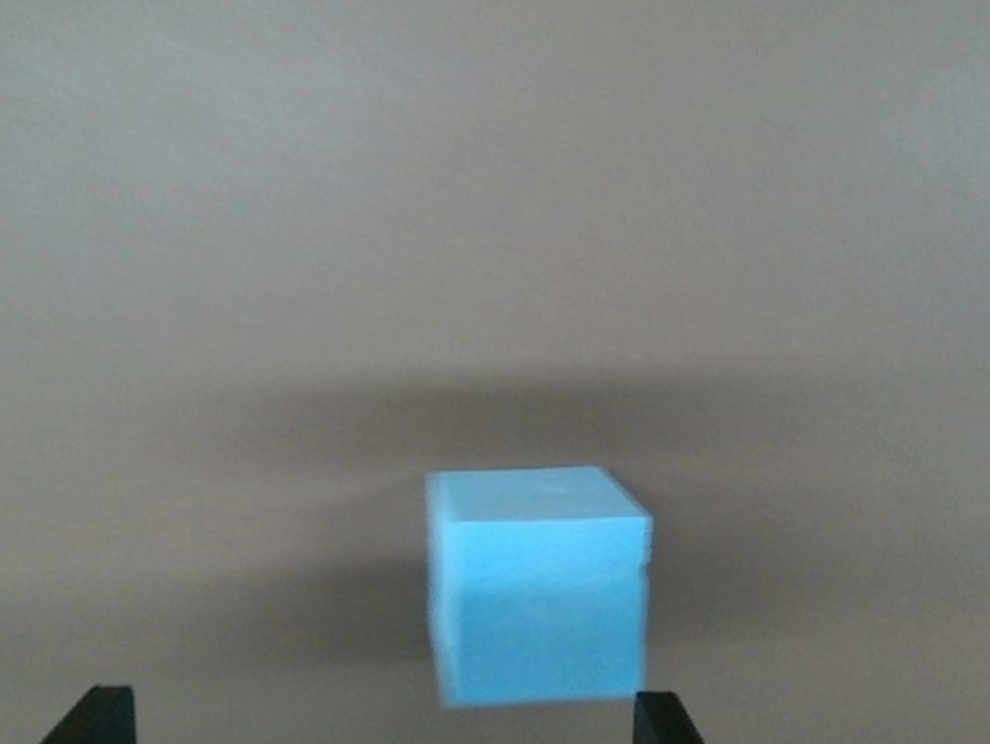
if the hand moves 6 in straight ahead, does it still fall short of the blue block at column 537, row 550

no

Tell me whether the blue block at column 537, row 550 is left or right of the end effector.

It's right for the blue block at column 537, row 550.

